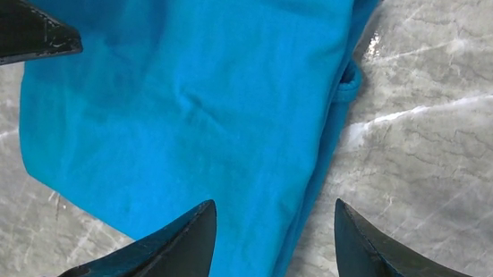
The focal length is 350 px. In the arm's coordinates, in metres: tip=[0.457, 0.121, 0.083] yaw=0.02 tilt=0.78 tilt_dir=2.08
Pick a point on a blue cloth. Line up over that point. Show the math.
Blue cloth: pixel (210, 88)
Going straight down, the gripper lands at: (319, 180)
Offset right in the image ≈ -0.069 m
Offset up in the image ≈ 0.050 m
Image right, in the arm's axes = (cos(yaw), sin(yaw)) = (cos(0.02), sin(0.02)) = (1.000, 0.020)
Image up, in the arm's axes = (-sin(yaw), cos(yaw)) = (-0.020, 1.000)
Move = offset right × image right + offset up × image up = -0.069 × (1.000, 0.020) + 0.050 × (-0.020, 1.000) = (-0.070, 0.049) m
Goal = tip + move = (0.457, 0.121) + (-0.070, 0.049) = (0.387, 0.170) m
Distance to move = √((-0.070)² + 0.049²) = 0.085 m
Lined up already (within 0.02 m)? 0.085 ≥ 0.02, so no
